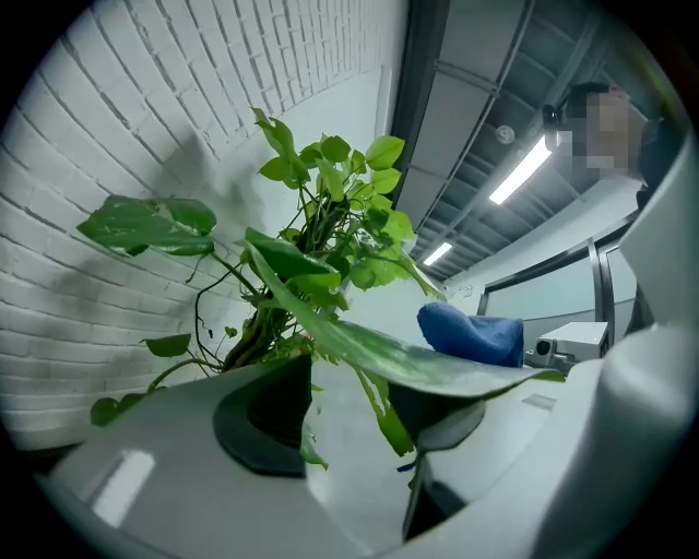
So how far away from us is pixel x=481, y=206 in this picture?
approximately 2.029 m
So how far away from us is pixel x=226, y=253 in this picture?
approximately 0.547 m
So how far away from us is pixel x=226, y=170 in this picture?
approximately 0.395 m
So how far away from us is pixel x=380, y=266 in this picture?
approximately 0.403 m
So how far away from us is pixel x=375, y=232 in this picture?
approximately 0.513 m
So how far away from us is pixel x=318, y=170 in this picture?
approximately 0.845 m
